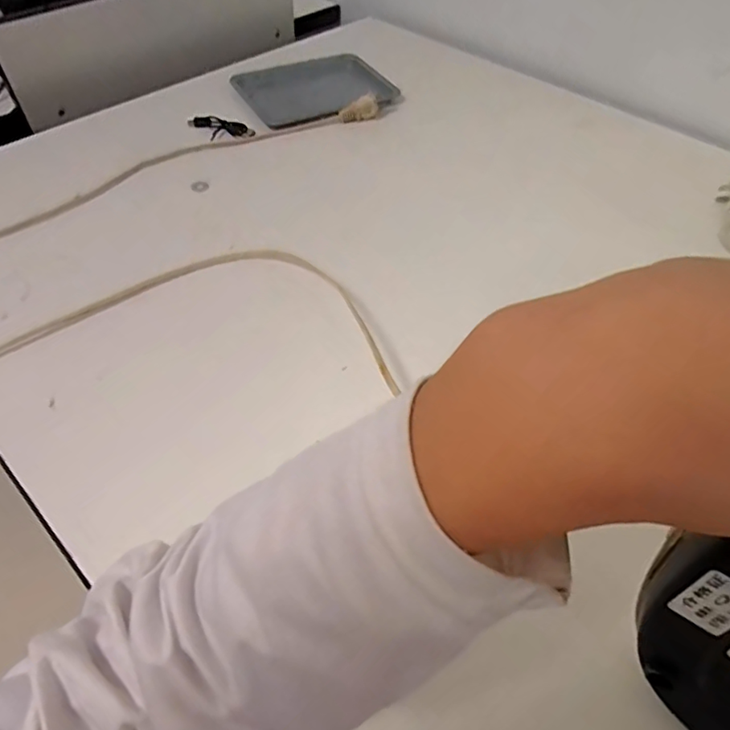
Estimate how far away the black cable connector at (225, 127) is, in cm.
56.0
